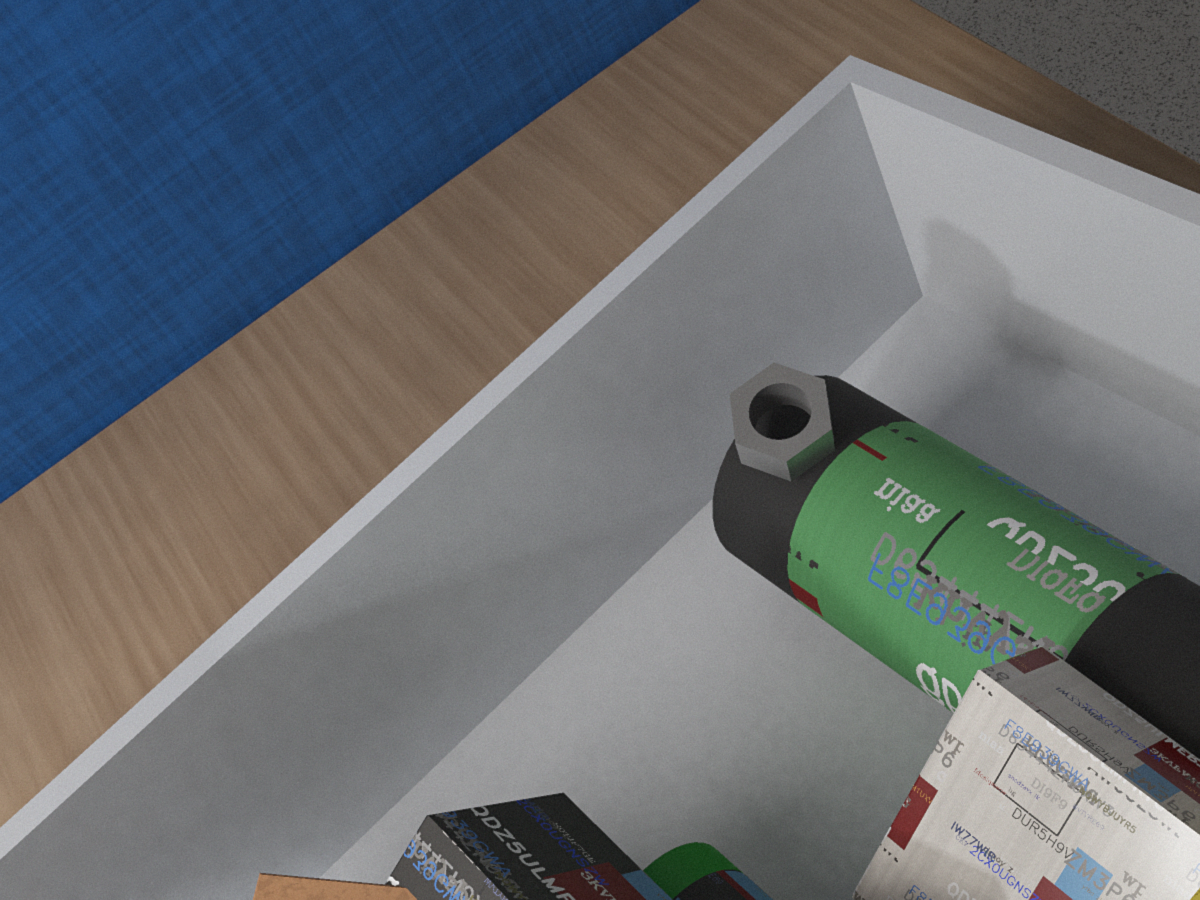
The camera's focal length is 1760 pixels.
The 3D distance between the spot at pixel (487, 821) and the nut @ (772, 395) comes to 18.2 centimeters.
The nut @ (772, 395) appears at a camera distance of 59.9 centimeters.
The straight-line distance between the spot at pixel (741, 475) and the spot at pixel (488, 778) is 15.2 centimeters.
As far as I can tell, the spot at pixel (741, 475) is 61.5 centimeters from the camera.
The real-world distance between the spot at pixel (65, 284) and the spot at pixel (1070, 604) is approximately 51.7 centimeters.
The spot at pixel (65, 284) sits 83.7 centimeters from the camera.
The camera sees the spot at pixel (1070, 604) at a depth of 52.6 centimeters.
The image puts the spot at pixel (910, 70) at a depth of 82.7 centimeters.
